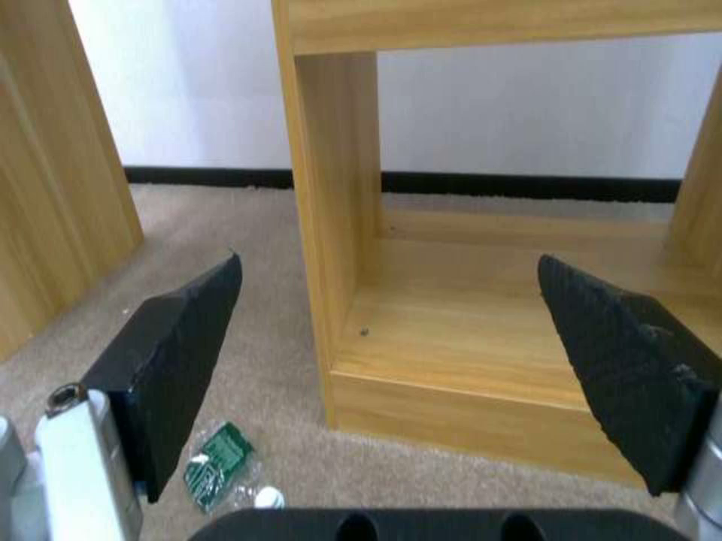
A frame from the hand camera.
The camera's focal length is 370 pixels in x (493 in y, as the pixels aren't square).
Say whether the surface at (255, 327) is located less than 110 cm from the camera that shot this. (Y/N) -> Y
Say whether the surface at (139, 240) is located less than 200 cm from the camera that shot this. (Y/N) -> Y
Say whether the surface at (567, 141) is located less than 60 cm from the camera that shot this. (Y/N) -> N
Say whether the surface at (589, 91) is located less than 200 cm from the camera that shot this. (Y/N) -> Y
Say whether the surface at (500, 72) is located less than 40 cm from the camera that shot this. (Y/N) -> N
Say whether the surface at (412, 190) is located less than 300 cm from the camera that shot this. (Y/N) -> Y
